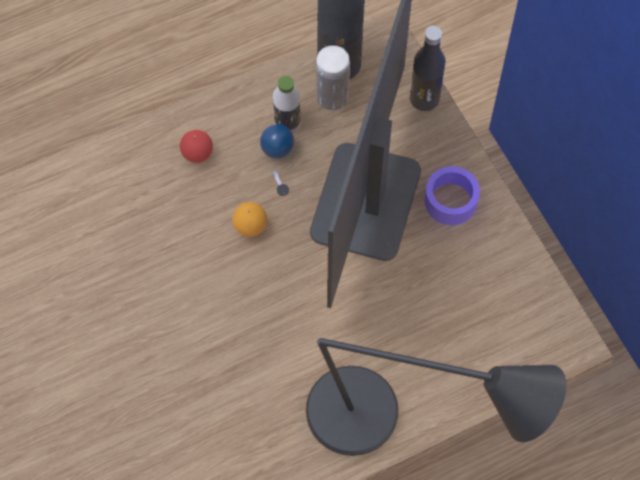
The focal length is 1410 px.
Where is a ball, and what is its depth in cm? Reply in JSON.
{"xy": [277, 141], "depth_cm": 265.9}
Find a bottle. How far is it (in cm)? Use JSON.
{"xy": [287, 104], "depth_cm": 263.7}
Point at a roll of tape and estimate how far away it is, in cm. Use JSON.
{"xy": [456, 179], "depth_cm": 267.4}
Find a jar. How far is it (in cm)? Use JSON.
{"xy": [332, 78], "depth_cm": 264.9}
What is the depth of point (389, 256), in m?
2.619
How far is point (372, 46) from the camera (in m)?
2.822
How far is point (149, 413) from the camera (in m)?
2.501
